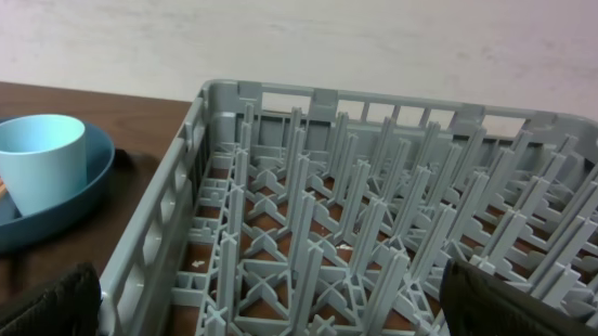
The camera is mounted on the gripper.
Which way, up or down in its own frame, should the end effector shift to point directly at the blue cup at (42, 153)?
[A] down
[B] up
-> [A] down
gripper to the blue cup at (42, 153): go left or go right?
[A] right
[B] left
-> [B] left
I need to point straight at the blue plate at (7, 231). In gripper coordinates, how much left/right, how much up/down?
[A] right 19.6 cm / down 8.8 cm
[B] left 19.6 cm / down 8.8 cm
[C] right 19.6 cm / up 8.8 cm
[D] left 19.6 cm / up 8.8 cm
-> [B] left 19.6 cm / down 8.8 cm
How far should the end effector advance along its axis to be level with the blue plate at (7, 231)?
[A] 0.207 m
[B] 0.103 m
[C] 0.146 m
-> [C] 0.146 m
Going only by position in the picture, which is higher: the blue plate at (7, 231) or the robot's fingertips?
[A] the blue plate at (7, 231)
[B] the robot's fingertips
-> [A] the blue plate at (7, 231)
